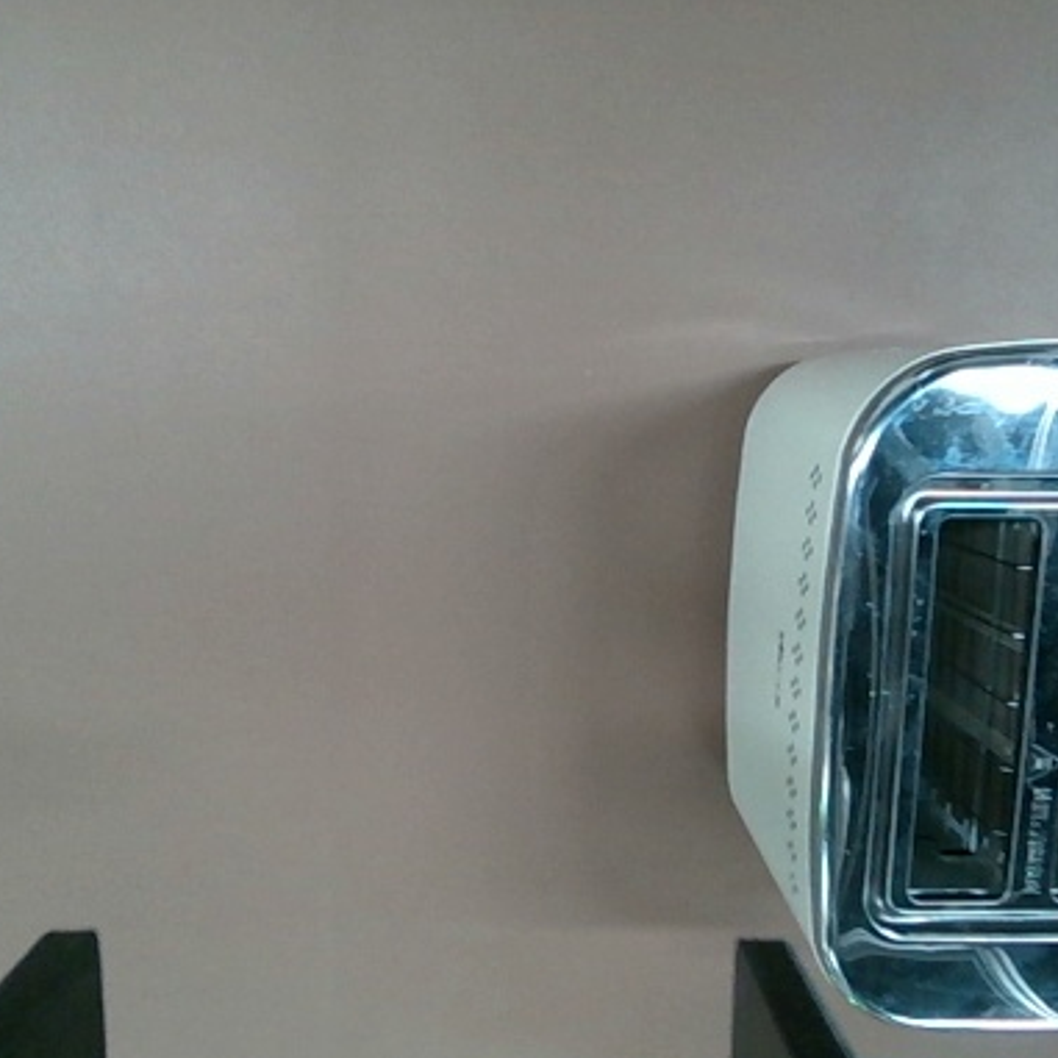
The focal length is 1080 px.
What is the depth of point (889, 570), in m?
0.360
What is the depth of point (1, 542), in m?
0.538
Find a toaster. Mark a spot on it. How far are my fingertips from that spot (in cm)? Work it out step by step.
Where the fingertips would meet: at (428, 962), depth ≈ 16.4 cm
Toaster: at (1001, 615), depth ≈ 38.3 cm
Forward = object depth - fingertip depth = 38.3 - 16.4 = 21.9 cm
Right of the fingertips ≈ 19.1 cm
Down from the fingertips ≈ -4.4 cm
Straight-line distance = sqrt(forward^2 + right^2 + down^2) = sqrt(21.9^2 + 19.1^2 + (-4.4)^2) = 29.4 cm
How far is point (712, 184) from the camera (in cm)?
50.5
